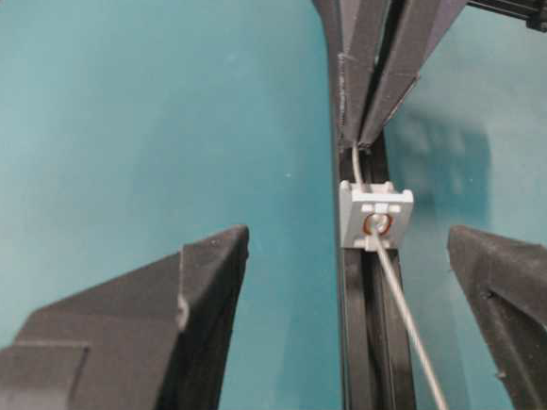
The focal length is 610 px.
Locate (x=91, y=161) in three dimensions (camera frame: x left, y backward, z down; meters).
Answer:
(0.085, -0.286, -0.020)

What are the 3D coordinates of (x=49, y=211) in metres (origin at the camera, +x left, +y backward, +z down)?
(0.098, -0.267, 0.003)

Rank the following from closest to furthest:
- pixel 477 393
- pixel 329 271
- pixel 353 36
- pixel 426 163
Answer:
pixel 353 36 → pixel 477 393 → pixel 329 271 → pixel 426 163

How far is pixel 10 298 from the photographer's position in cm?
24.0

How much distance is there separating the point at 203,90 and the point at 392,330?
0.575 feet

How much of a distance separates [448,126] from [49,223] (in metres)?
0.19

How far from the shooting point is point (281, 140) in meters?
0.29

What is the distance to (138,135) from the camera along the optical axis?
0.30 meters

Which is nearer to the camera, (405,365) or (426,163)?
(405,365)

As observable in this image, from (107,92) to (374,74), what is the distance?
170mm

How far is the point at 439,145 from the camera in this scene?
0.30 m

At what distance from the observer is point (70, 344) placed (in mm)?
72

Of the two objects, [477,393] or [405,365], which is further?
[477,393]

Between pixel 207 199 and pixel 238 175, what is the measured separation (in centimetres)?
1.9

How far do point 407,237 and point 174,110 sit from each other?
0.13 metres

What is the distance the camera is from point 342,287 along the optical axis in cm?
20.4

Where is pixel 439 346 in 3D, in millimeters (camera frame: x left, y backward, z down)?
(-62, -230, 53)

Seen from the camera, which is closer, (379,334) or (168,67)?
(379,334)

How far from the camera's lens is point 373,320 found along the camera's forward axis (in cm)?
19.9

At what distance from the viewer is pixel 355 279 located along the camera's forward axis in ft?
0.67

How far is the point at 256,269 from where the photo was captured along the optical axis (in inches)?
9.83

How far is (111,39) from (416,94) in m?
0.17

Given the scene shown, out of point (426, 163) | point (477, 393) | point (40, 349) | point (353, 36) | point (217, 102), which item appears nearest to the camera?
point (40, 349)
